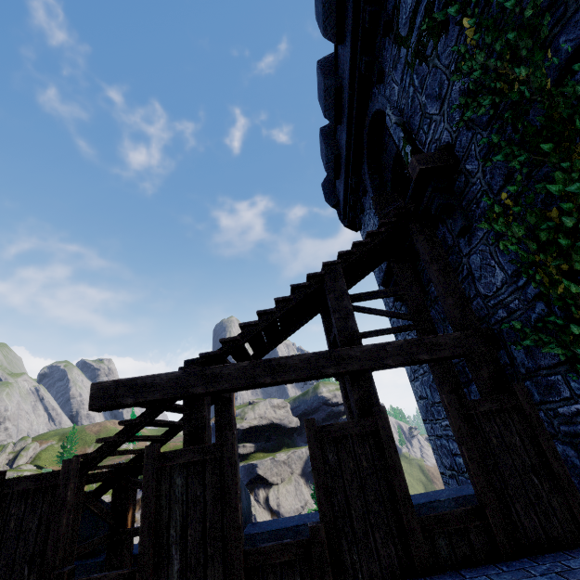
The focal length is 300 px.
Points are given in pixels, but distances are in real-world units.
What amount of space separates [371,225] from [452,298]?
6454 mm

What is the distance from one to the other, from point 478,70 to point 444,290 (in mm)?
3228

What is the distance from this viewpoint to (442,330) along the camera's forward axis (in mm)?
6956

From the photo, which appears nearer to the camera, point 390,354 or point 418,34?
point 390,354

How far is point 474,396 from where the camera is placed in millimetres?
6072

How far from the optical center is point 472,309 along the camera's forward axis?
203 inches

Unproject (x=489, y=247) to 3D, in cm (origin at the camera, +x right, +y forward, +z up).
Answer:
(312, 468, 67)

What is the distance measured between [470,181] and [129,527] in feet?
27.4

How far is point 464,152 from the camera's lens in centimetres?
482

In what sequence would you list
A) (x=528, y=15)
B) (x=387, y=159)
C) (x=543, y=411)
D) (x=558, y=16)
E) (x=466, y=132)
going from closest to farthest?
(x=558, y=16) → (x=528, y=15) → (x=543, y=411) → (x=466, y=132) → (x=387, y=159)

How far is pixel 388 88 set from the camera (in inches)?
285

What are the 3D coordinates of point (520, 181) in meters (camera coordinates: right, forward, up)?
(2.79, 3.62, 1.32)

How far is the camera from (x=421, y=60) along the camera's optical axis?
18.1ft

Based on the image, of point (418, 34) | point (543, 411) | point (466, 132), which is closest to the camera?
point (543, 411)

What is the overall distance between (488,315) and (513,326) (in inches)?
36.5

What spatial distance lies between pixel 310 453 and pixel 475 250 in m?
4.18

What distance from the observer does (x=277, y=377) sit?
14.6 feet

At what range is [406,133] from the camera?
6.53m

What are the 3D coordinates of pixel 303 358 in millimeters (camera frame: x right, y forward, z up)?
(211, 4607, -1066)

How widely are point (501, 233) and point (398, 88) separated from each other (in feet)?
14.6

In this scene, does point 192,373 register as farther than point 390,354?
No

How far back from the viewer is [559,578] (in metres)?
2.77
